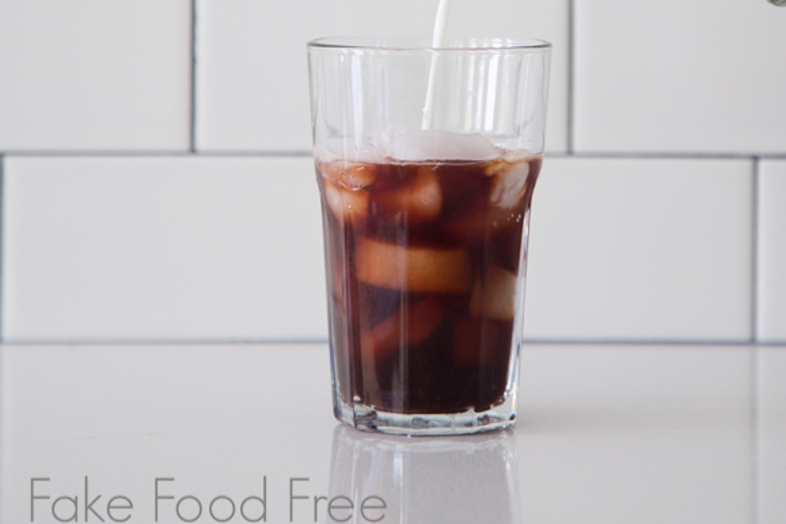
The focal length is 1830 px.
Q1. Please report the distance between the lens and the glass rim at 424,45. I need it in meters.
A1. About 0.720 m

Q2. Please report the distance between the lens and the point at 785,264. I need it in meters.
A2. About 0.794 m

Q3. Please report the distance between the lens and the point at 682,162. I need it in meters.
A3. About 0.792 m

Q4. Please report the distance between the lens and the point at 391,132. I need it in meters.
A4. About 0.631 m

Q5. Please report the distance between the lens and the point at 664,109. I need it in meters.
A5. About 0.791 m

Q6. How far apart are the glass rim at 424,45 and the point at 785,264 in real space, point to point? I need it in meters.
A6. About 0.197 m

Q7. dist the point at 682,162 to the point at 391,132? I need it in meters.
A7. About 0.202 m

